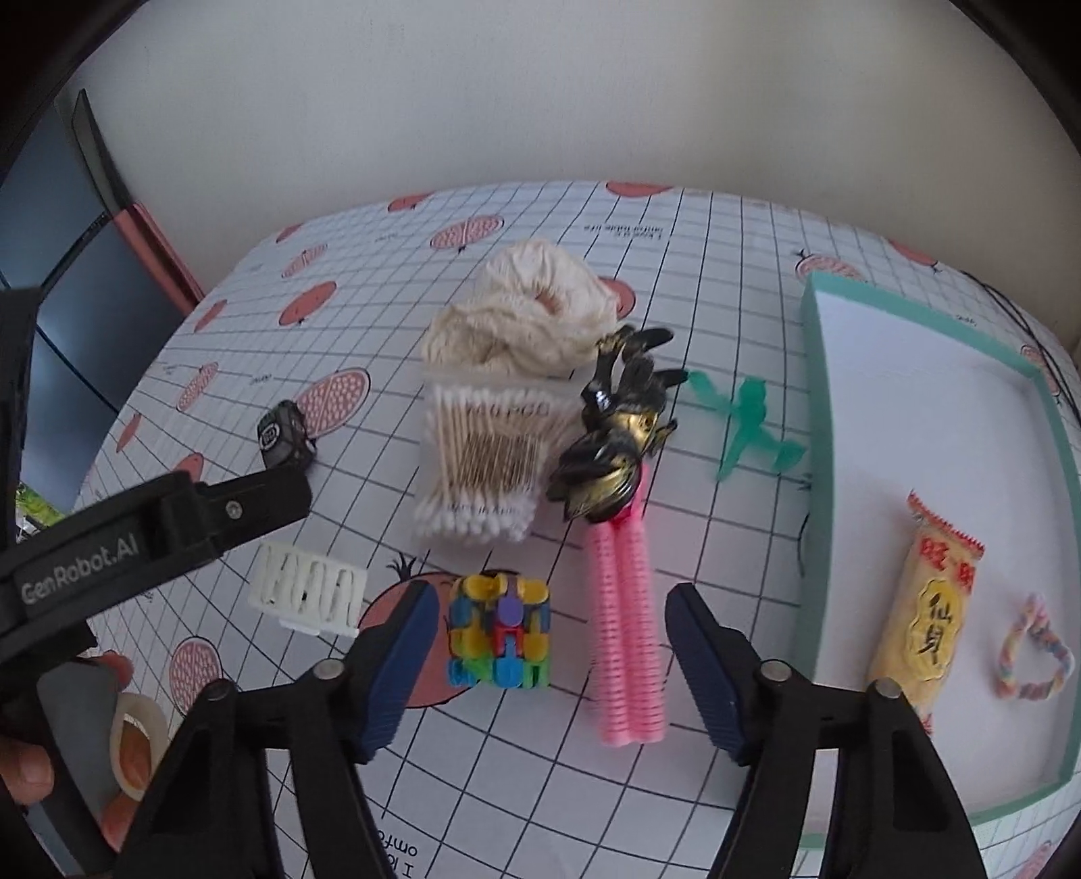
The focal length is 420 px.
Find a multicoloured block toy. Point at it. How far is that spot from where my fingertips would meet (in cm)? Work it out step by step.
Where the fingertips would meet: pixel (548, 588), depth ≈ 12.9 cm
Multicoloured block toy: pixel (500, 614), depth ≈ 12.7 cm
Forward = object depth - fingertip depth = 12.7 - 12.9 = -0.2 cm
Right of the fingertips ≈ -1.5 cm
Down from the fingertips ≈ 0.8 cm
Straight-line distance = sqrt(forward^2 + right^2 + down^2) = sqrt((-0.2)^2 + (-1.5)^2 + 0.8^2) = 1.7 cm
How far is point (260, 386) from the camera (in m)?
0.29
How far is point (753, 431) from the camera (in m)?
0.18
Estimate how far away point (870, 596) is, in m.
0.13
